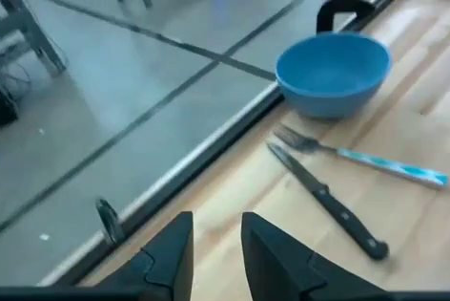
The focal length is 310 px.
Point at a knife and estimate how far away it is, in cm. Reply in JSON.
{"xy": [375, 247], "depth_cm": 31.6}
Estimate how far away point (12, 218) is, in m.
1.76
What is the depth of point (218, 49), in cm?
231.4
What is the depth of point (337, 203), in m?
0.36
